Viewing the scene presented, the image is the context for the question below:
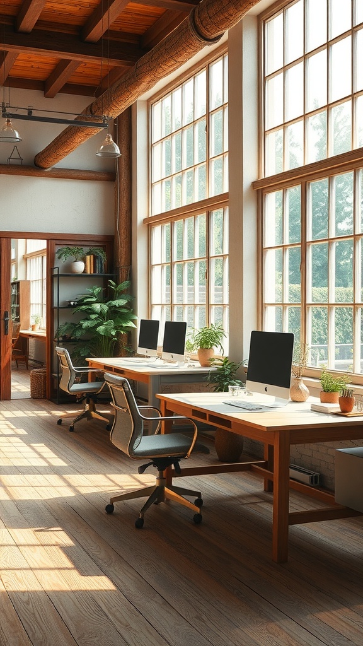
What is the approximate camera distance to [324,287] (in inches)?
201

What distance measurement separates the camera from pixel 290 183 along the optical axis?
5.50 meters

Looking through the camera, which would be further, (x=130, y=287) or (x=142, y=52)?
(x=130, y=287)

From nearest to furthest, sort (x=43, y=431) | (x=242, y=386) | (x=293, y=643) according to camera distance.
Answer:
(x=293, y=643)
(x=242, y=386)
(x=43, y=431)

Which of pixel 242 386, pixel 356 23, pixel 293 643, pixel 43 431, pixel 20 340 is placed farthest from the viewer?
pixel 20 340

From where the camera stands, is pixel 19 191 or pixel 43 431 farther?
pixel 19 191

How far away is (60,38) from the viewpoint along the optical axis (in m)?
7.25

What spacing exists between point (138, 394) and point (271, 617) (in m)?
6.02

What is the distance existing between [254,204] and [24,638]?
4.29m

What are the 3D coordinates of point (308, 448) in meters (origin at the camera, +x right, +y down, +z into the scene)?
(0.98, 0.97, 5.05)

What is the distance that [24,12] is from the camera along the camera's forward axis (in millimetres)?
6594

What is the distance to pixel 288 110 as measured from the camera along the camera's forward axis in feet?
18.4

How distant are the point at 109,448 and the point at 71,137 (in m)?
3.69

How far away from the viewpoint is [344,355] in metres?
4.90

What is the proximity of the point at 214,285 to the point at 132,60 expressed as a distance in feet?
9.15

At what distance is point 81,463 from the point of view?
5.70 metres

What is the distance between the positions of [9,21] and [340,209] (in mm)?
4361

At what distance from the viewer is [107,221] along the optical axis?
958cm

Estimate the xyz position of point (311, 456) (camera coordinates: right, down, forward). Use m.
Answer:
(1.00, 1.02, 5.03)

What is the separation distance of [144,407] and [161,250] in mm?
4402

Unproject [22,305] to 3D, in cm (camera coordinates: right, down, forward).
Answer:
(-290, -33, 1191)

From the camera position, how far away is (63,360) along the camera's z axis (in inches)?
286
